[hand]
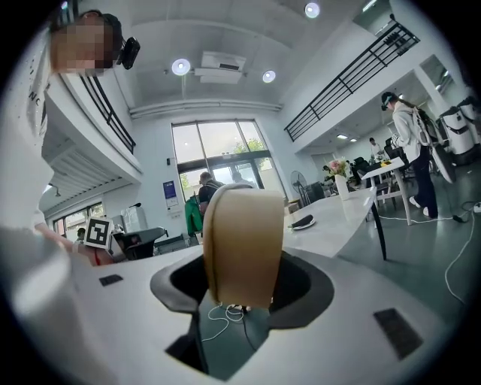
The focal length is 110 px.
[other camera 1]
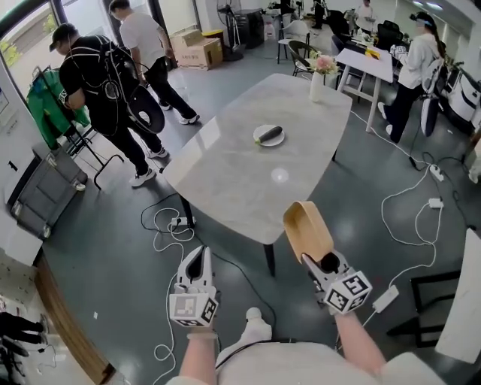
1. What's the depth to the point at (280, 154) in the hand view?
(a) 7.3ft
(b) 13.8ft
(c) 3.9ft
b
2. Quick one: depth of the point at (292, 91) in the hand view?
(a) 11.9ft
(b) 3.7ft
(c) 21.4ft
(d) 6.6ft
a
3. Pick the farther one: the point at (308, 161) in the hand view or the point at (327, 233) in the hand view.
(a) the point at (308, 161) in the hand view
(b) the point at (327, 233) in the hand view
a
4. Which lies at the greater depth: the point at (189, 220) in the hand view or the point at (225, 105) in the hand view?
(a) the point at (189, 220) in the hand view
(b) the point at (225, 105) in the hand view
b
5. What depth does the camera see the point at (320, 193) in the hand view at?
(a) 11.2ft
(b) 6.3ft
a
